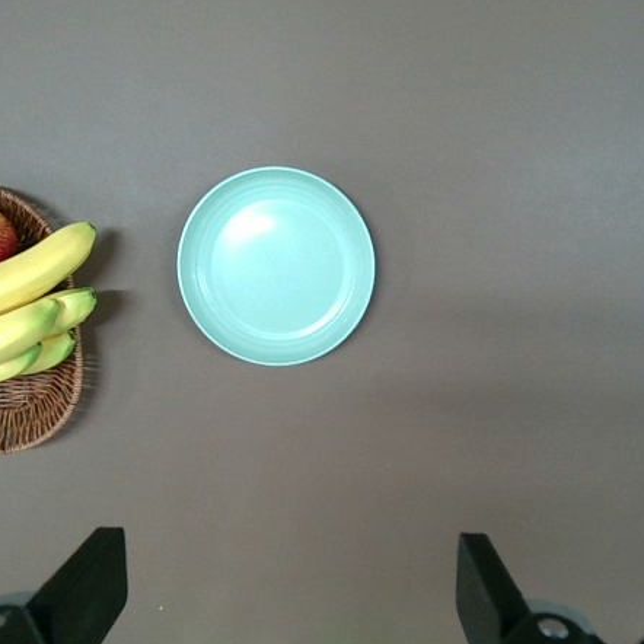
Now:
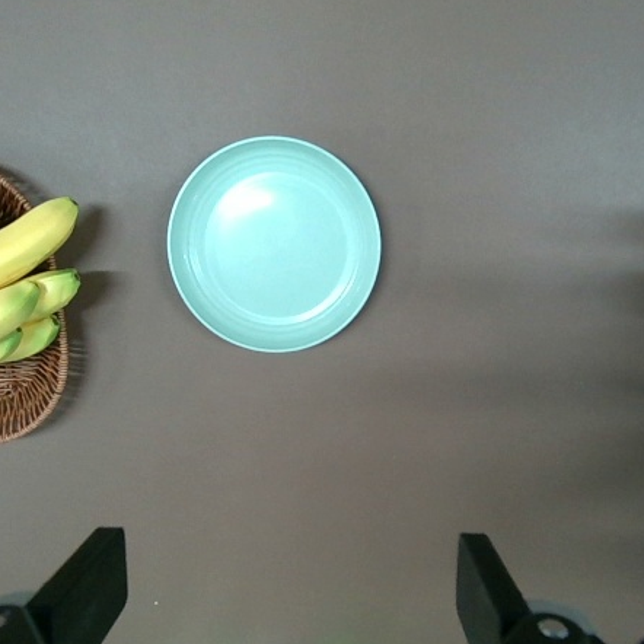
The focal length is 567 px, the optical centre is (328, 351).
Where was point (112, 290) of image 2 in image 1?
[125, 308]
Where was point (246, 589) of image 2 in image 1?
[248, 594]
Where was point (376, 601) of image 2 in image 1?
[372, 605]
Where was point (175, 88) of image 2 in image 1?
[186, 122]
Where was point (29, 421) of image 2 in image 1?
[45, 431]
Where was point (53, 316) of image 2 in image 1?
[70, 332]
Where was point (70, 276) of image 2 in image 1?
[88, 294]
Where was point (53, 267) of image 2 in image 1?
[71, 286]
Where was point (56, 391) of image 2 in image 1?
[70, 402]
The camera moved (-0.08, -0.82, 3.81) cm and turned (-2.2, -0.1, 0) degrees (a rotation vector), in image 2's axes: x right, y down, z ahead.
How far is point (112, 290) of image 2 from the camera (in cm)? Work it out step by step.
Match in image 1: (125, 308)
Lens distortion: small
Without the rotation = (125, 308) rotated by (2.2, 0.1, 0) degrees = (125, 286)
Shift in x = 125 - 112 = 13 px
Pixels from centre = 125 - 328 = -203 px
Depth = (focal length * move right - pixels from centre * move ahead) / shift = (567 * (-0.08) - (-203) * 3.81) / 13 = (-45.36 - (-773.43)) / 13 = 728.07 / 13 = 56.0 cm
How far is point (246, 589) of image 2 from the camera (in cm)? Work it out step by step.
Match in image 1: (248, 594)
Lens distortion: small
Without the rotation = (248, 594) rotated by (2.2, 0.1, 0) degrees = (250, 569)
Shift in y = 569 - 589 = -20 px
Pixels from centre = 569 - 351 = 218 px
Depth = (focal length * move down - pixels from centre * move ahead) / shift = (567 * (-0.82) - 218 * 3.81) / (-20) = (-464.94 - 830.58) / (-20) = -1295.52 / (-20) = 64.8 cm
